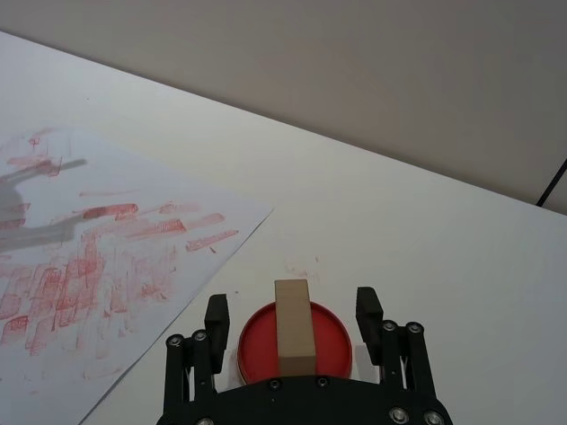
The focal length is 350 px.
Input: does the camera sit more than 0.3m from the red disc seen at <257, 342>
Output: No
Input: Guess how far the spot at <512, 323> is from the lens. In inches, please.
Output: 8.9in
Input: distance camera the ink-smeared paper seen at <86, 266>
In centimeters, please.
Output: 24.3cm
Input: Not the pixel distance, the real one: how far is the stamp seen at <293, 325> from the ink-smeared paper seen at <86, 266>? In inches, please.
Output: 6.6in
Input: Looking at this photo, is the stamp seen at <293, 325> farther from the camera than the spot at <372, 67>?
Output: No
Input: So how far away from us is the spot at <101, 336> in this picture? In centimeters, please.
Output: 20.5cm
